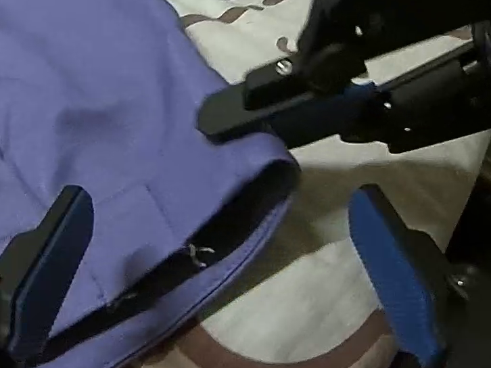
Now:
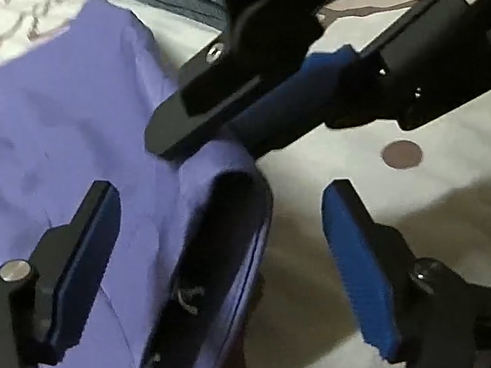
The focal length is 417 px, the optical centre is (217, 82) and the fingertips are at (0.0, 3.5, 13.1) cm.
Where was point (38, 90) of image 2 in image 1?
out of view
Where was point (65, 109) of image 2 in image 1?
[18, 19]
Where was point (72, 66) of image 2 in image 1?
out of view
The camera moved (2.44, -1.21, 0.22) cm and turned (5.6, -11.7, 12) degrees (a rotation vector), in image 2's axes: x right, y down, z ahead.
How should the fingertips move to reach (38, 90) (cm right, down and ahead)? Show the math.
Same point in image 1: out of view, so can't triangulate
Depth ≈ 31.9 cm
Right of the camera ≈ -14.7 cm
Down from the camera ≈ 0.6 cm
From the fingertips = (right, down, depth) - fingertips = (-14.7, 0.6, 31.9) - (0.0, 3.5, 13.1) = (-14.7, -2.9, 18.8) cm
Is that point where the fingertips would close? no
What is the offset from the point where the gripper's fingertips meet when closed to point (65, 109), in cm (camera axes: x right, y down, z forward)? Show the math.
Same point in image 1: (18, 19)
Lens distortion: too large to triangulate
Depth ≈ 28.4 cm
Right of the camera ≈ -10.9 cm
Down from the camera ≈ 1.9 cm
From the fingertips = (right, down, depth) - fingertips = (-10.9, 1.9, 28.4) - (0.0, 3.5, 13.1) = (-10.9, -1.6, 15.3) cm
Is that point where the fingertips would close? no
